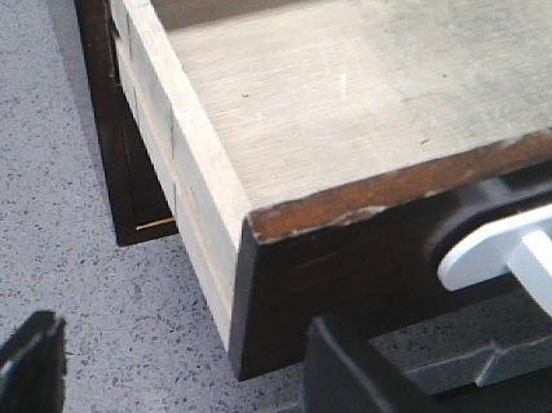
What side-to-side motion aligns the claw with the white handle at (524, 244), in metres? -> 0.089 m right.
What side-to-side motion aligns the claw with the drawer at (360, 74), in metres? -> 0.080 m right.
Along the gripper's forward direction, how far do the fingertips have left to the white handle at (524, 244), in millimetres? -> 52 mm.
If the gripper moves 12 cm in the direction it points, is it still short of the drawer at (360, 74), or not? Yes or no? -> Yes.
